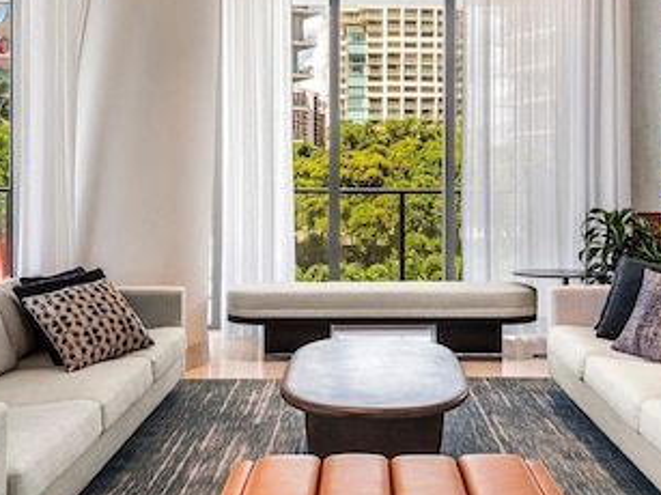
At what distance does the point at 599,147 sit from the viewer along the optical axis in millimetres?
6078

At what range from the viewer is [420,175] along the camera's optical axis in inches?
254

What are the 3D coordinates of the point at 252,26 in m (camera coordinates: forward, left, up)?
(6.08, 0.55, 1.60)

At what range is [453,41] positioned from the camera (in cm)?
632

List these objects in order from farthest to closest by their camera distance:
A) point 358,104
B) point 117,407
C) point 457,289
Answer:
point 358,104
point 457,289
point 117,407

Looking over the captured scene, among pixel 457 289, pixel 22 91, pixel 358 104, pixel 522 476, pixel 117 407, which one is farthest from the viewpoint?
pixel 358 104

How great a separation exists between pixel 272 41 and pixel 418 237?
1838 millimetres

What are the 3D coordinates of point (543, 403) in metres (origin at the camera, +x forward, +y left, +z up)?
(4.37, -1.12, -0.82)

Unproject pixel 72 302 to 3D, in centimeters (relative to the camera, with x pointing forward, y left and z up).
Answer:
(383, 114, -24)

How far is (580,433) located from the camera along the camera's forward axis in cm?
383

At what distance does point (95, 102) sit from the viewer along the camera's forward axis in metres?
5.29

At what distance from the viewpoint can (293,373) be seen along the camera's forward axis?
3.49 m

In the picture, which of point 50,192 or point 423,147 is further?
point 423,147

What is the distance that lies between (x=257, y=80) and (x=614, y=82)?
261 centimetres

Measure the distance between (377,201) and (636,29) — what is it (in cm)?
233

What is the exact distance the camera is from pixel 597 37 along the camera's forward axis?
6024 millimetres

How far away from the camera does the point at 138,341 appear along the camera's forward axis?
401 cm

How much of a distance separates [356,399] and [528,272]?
115 inches

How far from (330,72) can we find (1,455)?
15.2ft

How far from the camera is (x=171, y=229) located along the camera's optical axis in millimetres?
5421

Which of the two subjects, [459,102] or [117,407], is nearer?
[117,407]

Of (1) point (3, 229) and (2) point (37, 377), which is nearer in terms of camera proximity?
(2) point (37, 377)

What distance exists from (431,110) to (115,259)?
8.61ft
